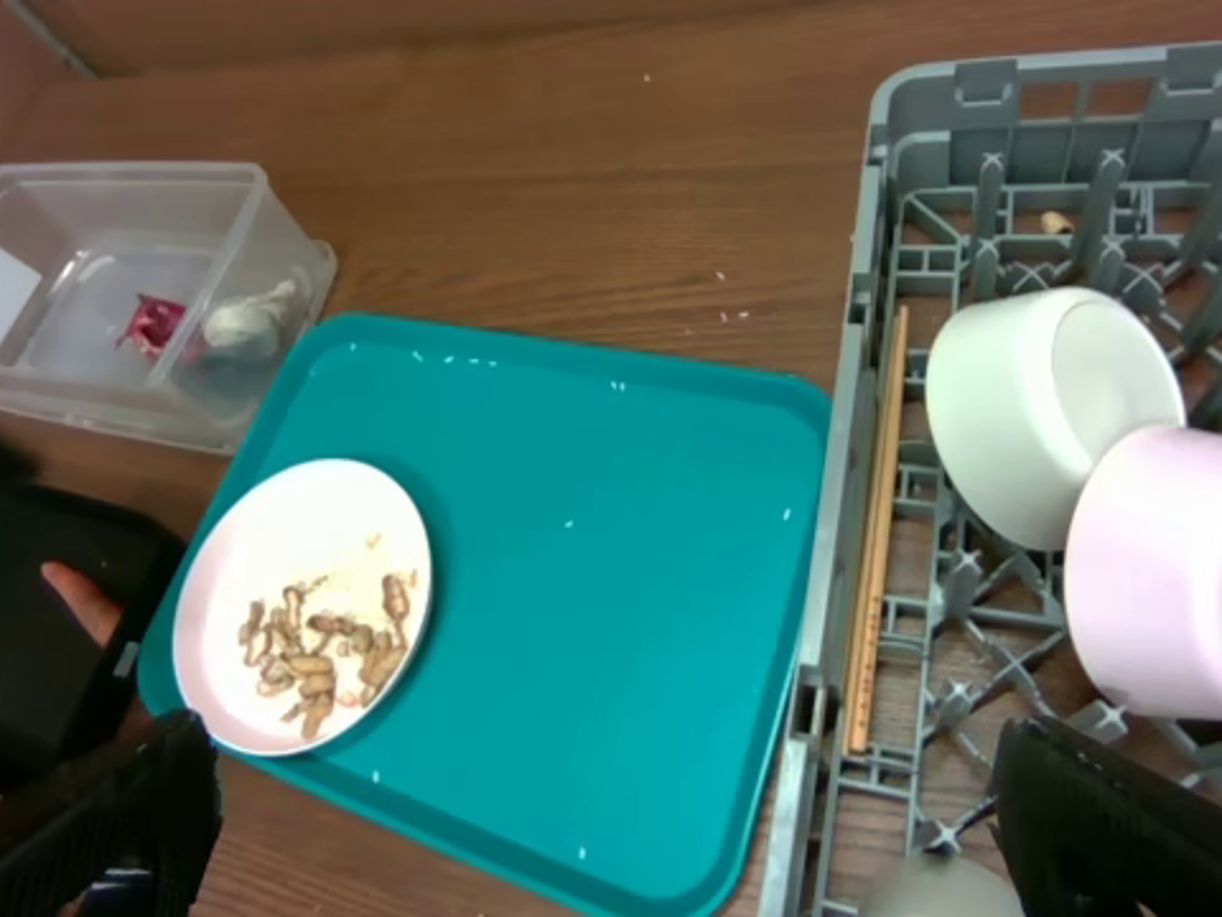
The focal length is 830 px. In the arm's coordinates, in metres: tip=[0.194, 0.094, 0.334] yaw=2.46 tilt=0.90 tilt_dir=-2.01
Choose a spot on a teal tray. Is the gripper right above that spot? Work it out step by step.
Teal tray: at (609, 469)
Spot straight below the gripper: (796, 814)
Error right in the image ≈ -0.103 m
Error up in the image ≈ 0.196 m
Image right, in the arm's axes = (cos(yaw), sin(yaw)) = (cos(2.46), sin(2.46)) = (-0.777, 0.630)
Image up, in the arm's axes = (-sin(yaw), cos(yaw)) = (-0.630, -0.777)
Move = error right · image right + error up · image up = -0.103 · (-0.777, 0.630) + 0.196 · (-0.630, -0.777) = (-0.043, -0.217) m
Goal = tip + move = (0.194, 0.094) + (-0.043, -0.217) = (0.151, -0.123) m
Length of the move = √((-0.043)² + (-0.217)²) = 0.221 m
Lined up (within 0.02 m)? 0.221 ≥ 0.02, so no
